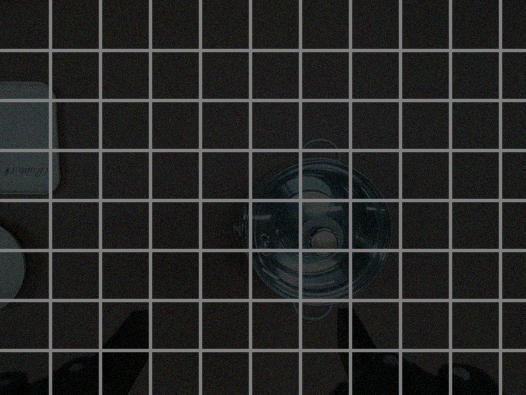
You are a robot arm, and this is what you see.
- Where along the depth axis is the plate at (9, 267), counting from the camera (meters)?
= 0.644
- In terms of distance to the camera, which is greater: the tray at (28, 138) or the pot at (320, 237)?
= tray
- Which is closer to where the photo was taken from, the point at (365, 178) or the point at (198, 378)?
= point at (365, 178)
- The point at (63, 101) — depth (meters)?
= 0.629
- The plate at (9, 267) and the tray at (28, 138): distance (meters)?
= 0.265
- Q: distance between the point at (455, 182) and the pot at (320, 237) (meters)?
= 0.363
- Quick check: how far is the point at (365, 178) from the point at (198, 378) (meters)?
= 0.545
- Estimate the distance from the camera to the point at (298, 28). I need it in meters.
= 0.620
